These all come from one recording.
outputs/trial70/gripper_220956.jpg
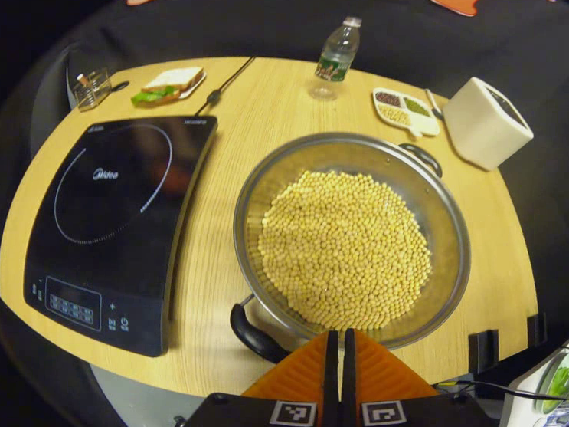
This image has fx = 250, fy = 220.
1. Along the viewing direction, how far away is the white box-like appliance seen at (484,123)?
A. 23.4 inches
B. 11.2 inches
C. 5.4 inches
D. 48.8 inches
B
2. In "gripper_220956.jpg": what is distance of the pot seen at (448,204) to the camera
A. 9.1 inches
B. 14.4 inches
A
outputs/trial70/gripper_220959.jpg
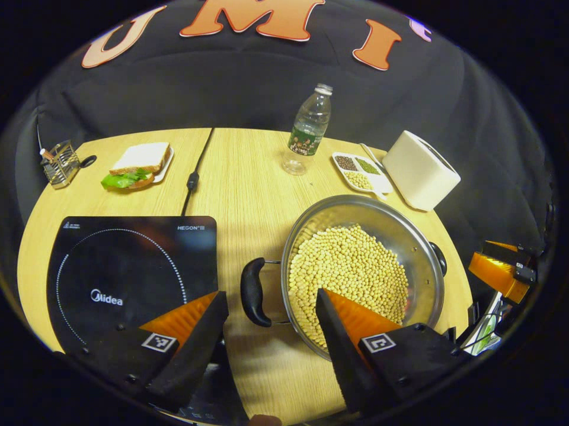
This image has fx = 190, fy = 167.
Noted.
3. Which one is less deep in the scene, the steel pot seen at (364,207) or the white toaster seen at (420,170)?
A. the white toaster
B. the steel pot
B
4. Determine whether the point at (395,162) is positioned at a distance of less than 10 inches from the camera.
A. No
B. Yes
A
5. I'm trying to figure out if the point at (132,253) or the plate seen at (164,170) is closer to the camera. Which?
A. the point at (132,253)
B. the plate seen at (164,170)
A
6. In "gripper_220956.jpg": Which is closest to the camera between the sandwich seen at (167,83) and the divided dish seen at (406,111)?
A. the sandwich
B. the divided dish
A
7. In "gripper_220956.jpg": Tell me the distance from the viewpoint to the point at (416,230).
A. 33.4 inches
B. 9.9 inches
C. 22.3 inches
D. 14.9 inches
B
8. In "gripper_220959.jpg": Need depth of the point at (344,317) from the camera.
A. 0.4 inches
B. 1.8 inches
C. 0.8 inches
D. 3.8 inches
D
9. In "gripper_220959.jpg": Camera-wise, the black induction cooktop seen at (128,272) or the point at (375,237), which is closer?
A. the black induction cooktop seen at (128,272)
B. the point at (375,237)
A
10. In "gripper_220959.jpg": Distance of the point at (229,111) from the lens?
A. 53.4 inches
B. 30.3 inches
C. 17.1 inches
C
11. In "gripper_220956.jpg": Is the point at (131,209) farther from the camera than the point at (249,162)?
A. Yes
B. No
B
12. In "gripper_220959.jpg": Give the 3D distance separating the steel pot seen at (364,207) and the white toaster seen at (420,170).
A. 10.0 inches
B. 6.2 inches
A
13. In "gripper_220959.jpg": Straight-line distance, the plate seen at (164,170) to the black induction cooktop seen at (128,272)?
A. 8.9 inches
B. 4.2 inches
A
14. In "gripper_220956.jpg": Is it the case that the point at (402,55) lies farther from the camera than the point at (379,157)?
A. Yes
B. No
A
